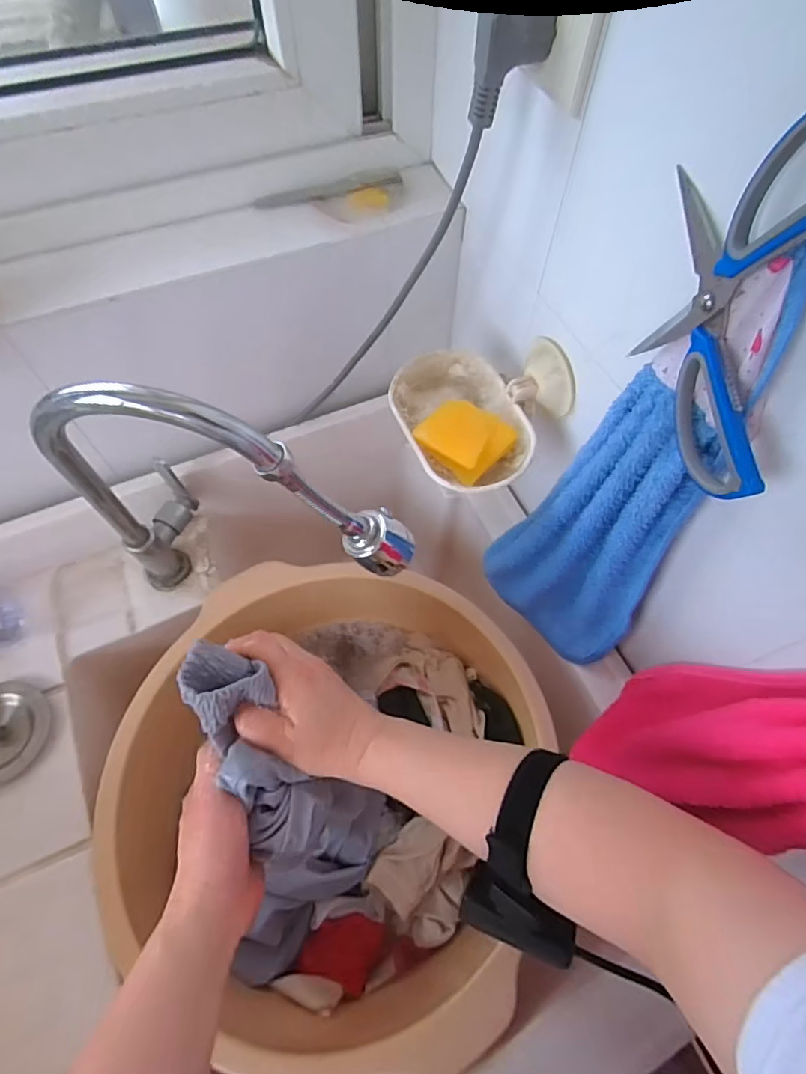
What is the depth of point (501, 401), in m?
0.412
